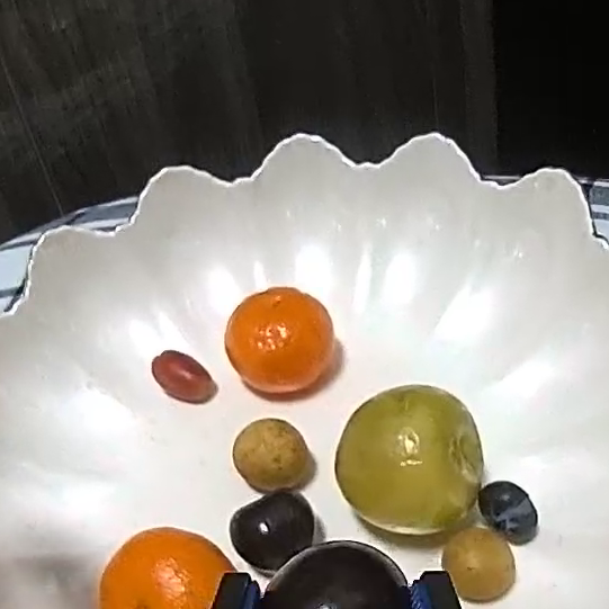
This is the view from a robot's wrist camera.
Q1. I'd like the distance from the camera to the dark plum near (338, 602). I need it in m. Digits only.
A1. 0.11

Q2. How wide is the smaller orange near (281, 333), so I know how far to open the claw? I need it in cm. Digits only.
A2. 4

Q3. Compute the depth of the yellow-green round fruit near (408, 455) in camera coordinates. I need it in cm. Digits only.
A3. 21

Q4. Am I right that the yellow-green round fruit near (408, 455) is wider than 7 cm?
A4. No.

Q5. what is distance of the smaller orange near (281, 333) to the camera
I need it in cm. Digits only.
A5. 27

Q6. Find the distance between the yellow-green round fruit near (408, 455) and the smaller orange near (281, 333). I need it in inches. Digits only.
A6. 3

